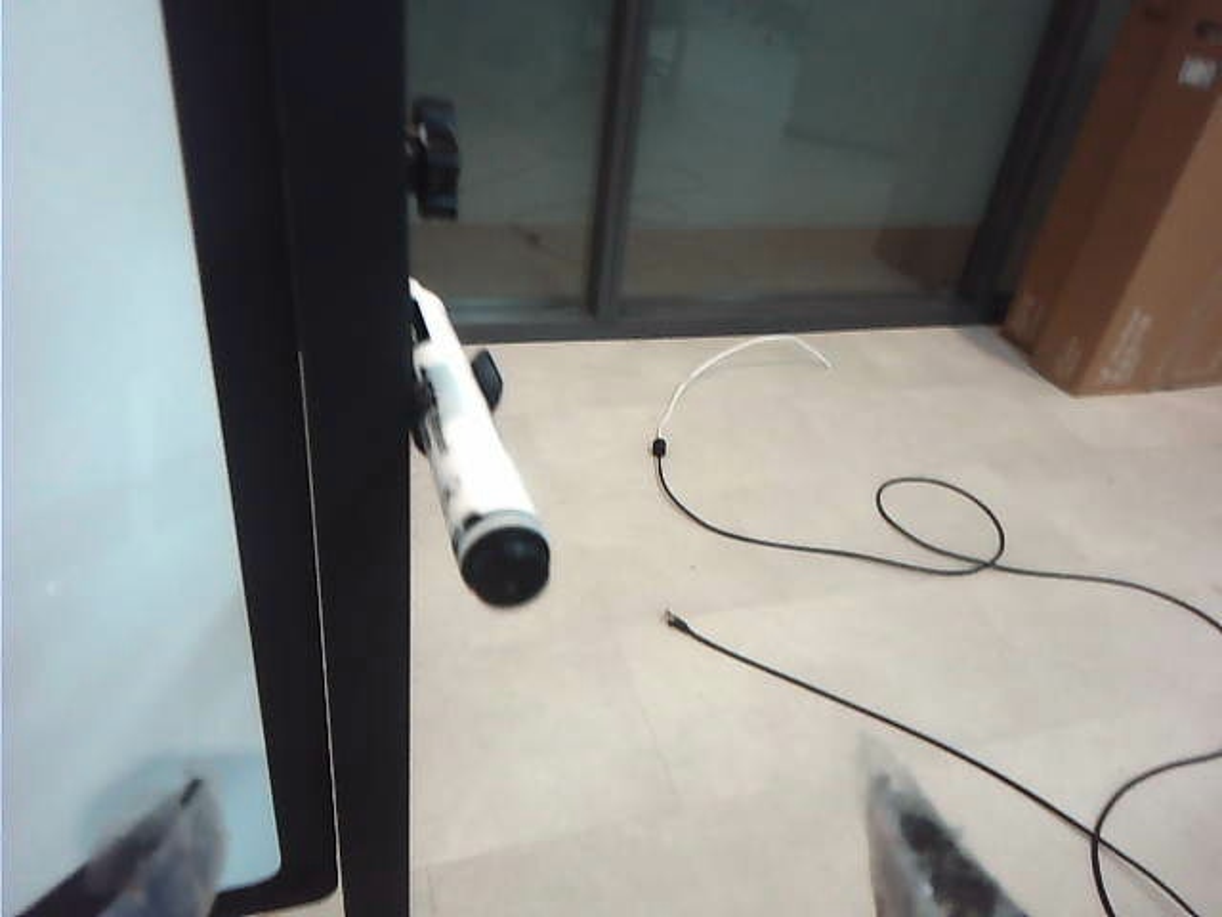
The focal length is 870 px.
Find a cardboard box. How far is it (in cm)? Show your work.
Location: (1137, 213)
Endpoints: (1112, 48), (1112, 392)
Span in the image = 392 - 48 = 344 px
Real span ~ 80.6 cm
Depth = focal length * real span / span in the image = 870 * 80.6 / 344 = 203.8 cm
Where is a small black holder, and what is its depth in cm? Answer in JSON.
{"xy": [487, 375], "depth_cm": 20.6}
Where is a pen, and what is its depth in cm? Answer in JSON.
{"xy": [463, 449], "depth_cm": 16.4}
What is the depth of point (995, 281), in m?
2.359
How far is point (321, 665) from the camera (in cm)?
22.2
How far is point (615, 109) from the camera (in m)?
1.745
